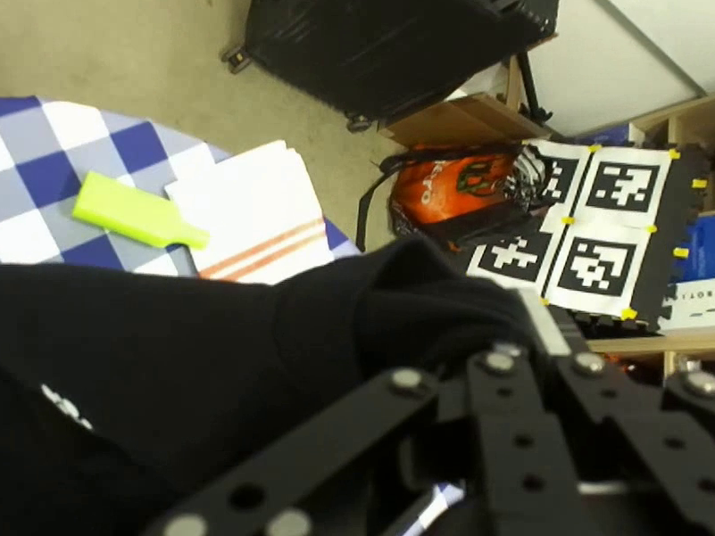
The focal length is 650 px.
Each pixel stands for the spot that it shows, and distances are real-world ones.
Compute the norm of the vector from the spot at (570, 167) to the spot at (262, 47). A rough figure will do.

1.0 meters

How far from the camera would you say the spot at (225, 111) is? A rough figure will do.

1.6 meters

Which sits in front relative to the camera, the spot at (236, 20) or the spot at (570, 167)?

the spot at (236, 20)

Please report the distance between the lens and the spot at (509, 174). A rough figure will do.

1.6 meters

